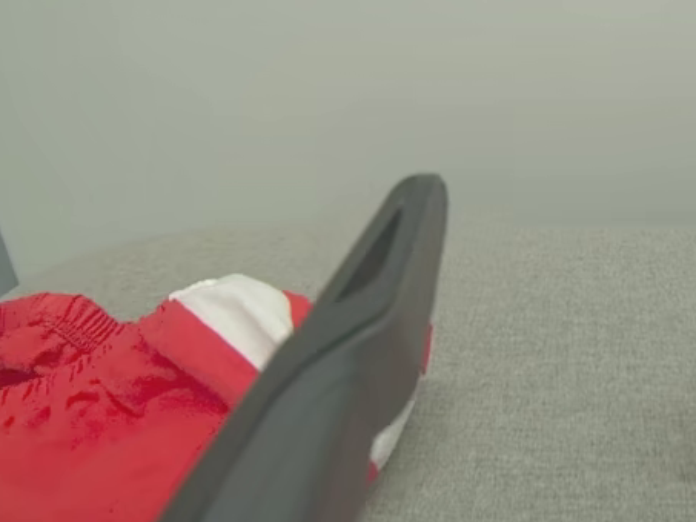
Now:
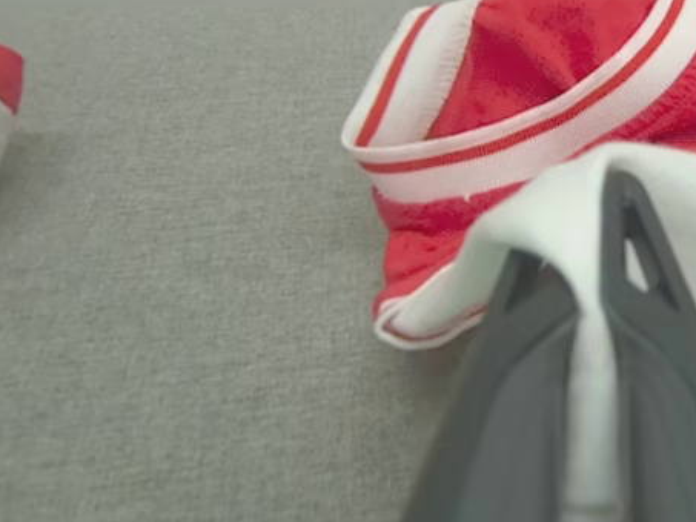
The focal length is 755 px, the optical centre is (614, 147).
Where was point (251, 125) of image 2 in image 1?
[594, 388]
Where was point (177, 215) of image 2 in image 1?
[546, 483]
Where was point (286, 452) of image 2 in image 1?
out of view
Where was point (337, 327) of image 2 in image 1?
out of view
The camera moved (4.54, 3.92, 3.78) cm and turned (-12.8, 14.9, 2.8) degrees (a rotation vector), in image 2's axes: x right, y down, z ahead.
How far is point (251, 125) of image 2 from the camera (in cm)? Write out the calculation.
Same point in image 1: (594, 388)
Lens distortion: small
Without the rotation = (594, 388) rotated by (12.8, -14.9, -2.8) degrees = (404, 222)
Parallax in x = 404 - 251 = 153 px
Pixels from centre = 404 - 614 = -210 px
Depth = (focal length · move right - pixels from centre · move ahead) / parallax = (755 · 4.54 - (-210) · 3.78) / 153 = (3427.7 - (-793.8)) / 153 = 4221.5 / 153 = 27.6 cm
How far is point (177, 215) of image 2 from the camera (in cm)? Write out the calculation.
Same point in image 1: (546, 483)
Lens distortion: small
Without the rotation = (546, 483) rotated by (12.8, -14.9, -2.8) degrees = (363, 316)
Parallax in x = 363 - 177 = 186 px
Pixels from centre = 363 - 614 = -251 px
Depth = (focal length · move right - pixels from centre · move ahead) / parallax = (755 · 4.54 - (-251) · 3.78) / 186 = (3427.7 - (-948.78)) / 186 = 4376.48 / 186 = 23.5 cm
